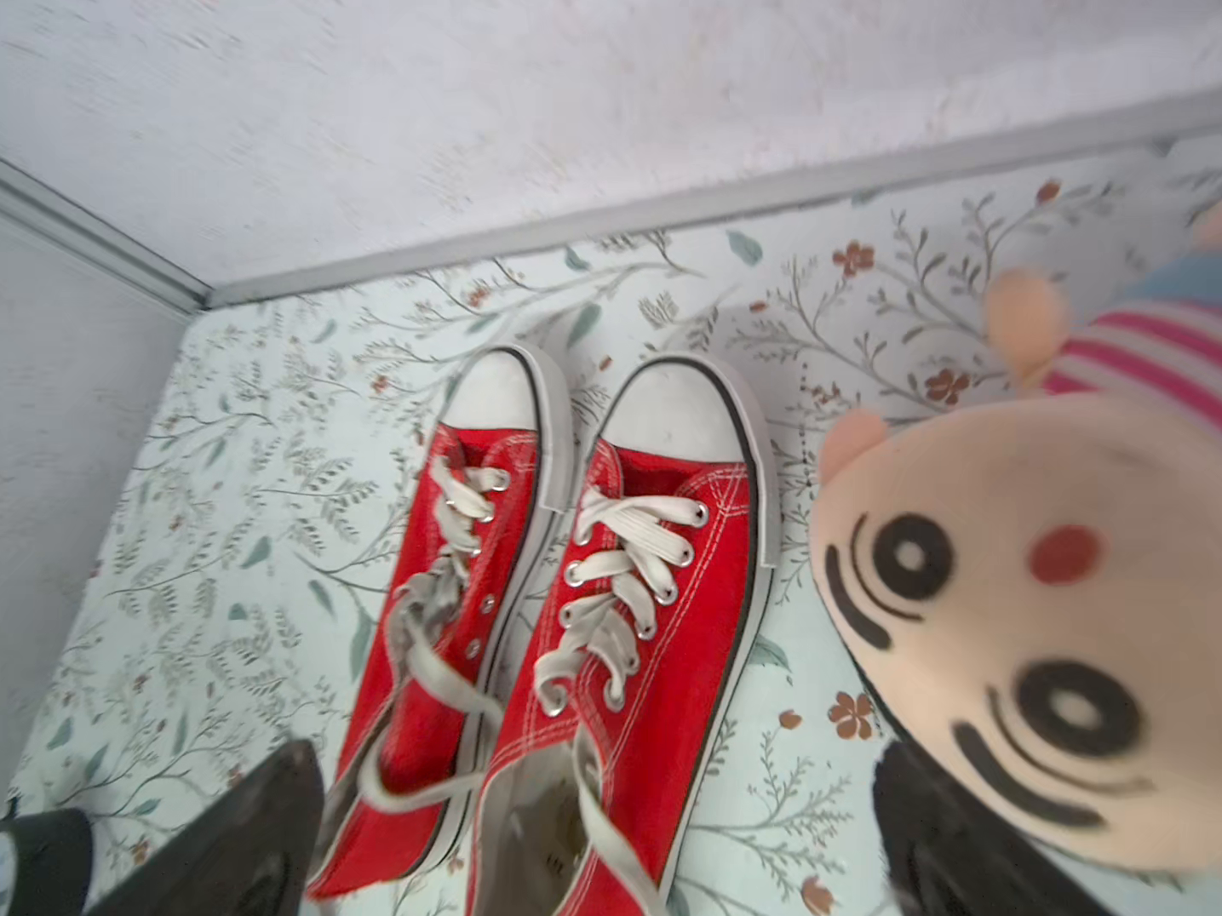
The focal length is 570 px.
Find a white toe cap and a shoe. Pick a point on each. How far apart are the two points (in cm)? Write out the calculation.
White toe cap: pixel (672, 418), depth: about 25.6 cm
Shoe: pixel (422, 730), depth: about 24.2 cm
Gap across the image: about 16.4 cm
Depth gap = 25.6 - 24.2 = 1.4 cm
Total distance = sqrt(gap across the image^2 + depth gap^2) = sqrt(16.4^2 + 1.4^2) = 16.5 cm
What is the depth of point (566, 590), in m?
0.241
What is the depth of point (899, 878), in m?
0.090
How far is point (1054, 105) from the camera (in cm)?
27.2
